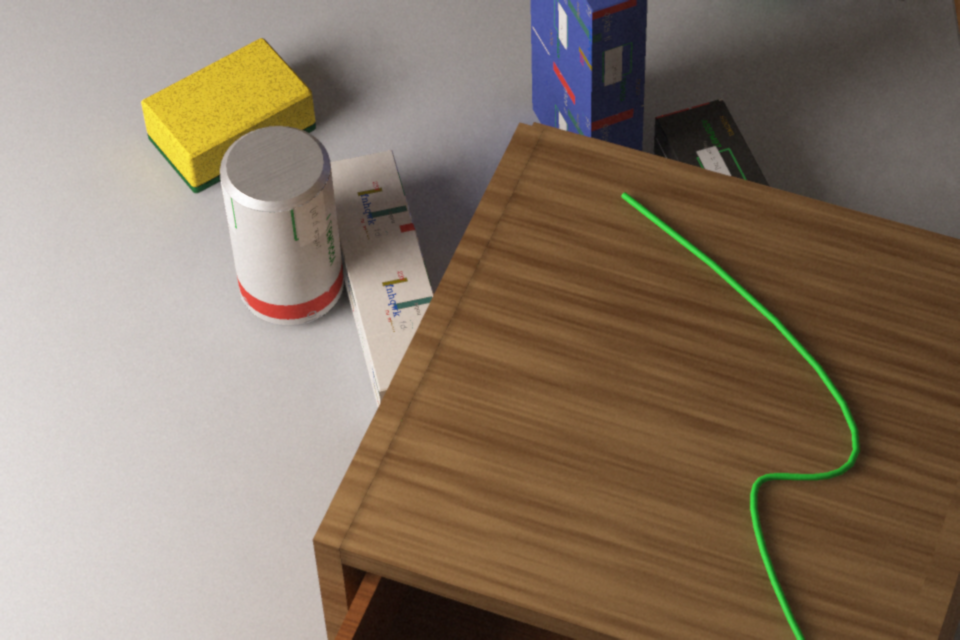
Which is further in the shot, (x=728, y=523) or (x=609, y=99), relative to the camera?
(x=609, y=99)

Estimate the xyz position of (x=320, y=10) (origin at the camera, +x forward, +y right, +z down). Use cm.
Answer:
(178.2, -11.0, -21.3)

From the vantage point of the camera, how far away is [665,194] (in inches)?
56.11

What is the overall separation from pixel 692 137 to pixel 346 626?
491 mm

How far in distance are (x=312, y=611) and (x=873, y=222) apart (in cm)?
39.2

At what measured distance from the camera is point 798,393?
52.91 inches

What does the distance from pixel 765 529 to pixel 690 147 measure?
0.418 m

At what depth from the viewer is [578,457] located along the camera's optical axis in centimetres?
132.4

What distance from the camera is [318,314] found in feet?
5.306

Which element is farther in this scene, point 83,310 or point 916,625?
point 83,310

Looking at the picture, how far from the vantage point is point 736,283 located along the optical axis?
1.383 meters

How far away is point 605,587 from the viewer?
4.194ft

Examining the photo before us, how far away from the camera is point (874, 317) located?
4.500 ft

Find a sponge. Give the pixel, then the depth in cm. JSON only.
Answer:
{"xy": [225, 110], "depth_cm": 167.9}

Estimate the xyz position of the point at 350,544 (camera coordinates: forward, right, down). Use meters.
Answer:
(1.297, -0.065, 0.112)

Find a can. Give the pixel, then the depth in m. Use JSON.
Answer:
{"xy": [283, 224], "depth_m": 1.537}

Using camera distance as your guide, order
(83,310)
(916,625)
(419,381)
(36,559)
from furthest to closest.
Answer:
1. (83,310)
2. (36,559)
3. (419,381)
4. (916,625)

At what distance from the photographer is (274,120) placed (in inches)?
66.28

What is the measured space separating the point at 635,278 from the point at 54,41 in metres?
0.559
